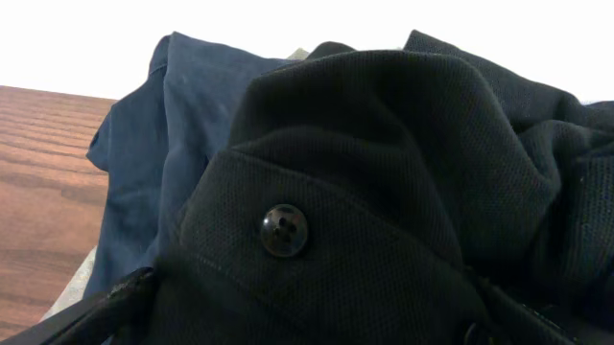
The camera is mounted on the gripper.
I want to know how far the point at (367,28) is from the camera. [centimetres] 28.5 cm.
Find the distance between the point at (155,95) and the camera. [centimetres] 14.2 cm.
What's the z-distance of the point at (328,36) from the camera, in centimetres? 28.1 cm.
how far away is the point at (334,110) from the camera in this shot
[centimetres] 8.2 cm.
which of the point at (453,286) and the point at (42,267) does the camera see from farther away The point at (42,267).
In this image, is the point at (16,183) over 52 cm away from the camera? Nope.
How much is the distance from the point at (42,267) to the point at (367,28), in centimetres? 30.6 cm.
